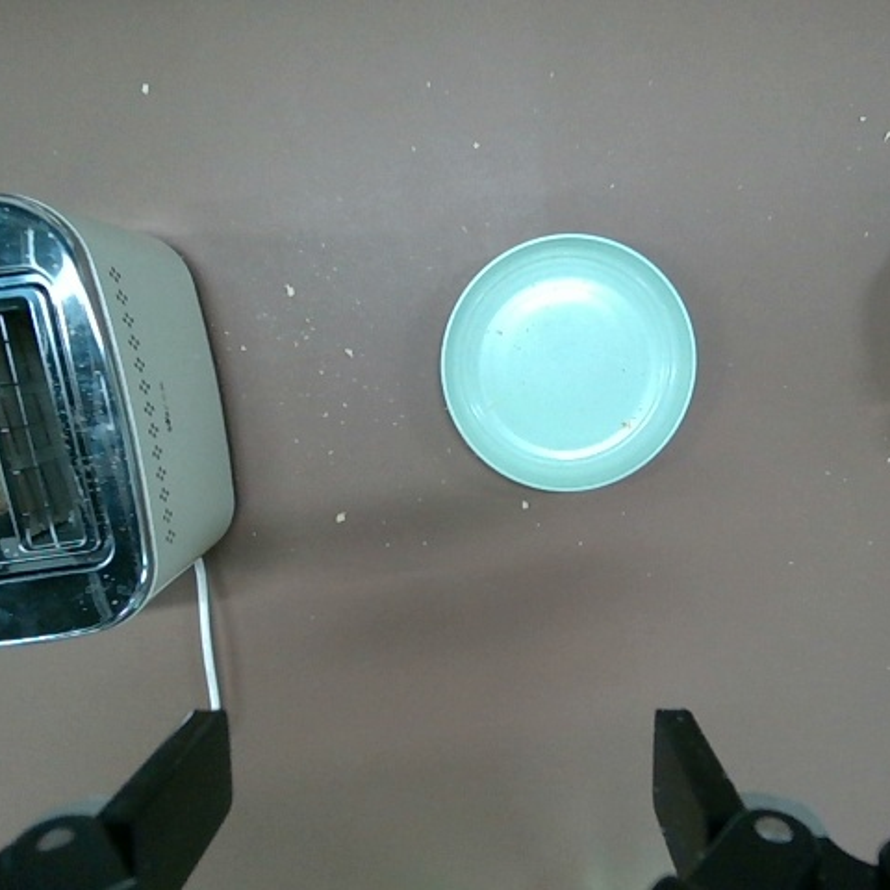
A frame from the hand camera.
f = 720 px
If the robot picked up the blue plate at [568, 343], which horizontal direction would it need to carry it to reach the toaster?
Left
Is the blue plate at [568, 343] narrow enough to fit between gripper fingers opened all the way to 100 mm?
No
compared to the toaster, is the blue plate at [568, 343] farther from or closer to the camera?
Farther
